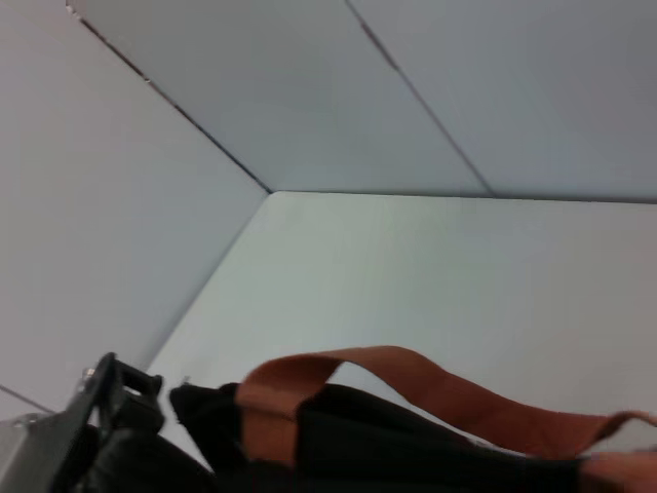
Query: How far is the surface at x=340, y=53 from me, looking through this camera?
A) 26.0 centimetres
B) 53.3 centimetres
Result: B) 53.3 centimetres
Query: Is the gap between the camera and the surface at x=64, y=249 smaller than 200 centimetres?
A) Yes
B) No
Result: A) Yes
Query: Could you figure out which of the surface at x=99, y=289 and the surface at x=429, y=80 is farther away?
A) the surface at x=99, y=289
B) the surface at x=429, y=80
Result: A) the surface at x=99, y=289
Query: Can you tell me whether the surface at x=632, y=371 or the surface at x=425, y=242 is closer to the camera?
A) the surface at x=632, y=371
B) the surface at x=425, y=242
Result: A) the surface at x=632, y=371
